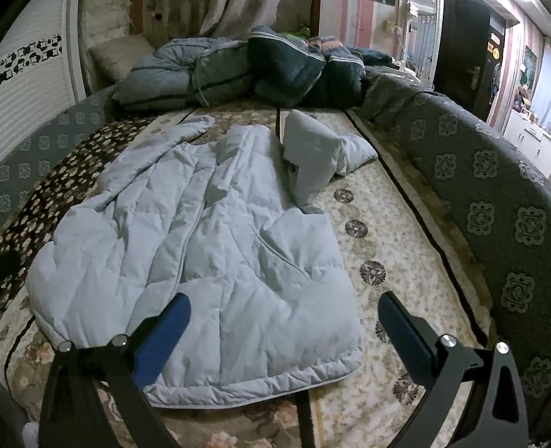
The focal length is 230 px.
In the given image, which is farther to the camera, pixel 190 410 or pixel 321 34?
pixel 321 34

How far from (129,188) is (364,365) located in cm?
55.9

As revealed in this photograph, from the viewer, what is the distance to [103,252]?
0.266 meters

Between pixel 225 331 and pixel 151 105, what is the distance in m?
1.205

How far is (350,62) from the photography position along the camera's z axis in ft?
2.658

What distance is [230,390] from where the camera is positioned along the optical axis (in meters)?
0.159

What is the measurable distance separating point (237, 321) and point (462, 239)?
469mm

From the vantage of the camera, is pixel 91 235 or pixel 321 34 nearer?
pixel 91 235

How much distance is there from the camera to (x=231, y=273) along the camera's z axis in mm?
256

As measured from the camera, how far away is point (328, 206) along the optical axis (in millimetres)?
461

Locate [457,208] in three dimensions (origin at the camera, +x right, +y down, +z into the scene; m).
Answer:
(0.418, -0.038, 0.396)

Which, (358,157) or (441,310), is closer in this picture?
(441,310)

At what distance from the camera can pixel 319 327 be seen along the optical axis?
20.8cm

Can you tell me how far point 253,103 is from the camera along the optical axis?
3.154ft

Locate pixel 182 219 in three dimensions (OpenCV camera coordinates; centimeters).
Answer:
(-14.3, -0.7, 32.9)

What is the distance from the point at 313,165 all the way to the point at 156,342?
1.263 ft

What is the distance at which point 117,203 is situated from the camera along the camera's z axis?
392 millimetres
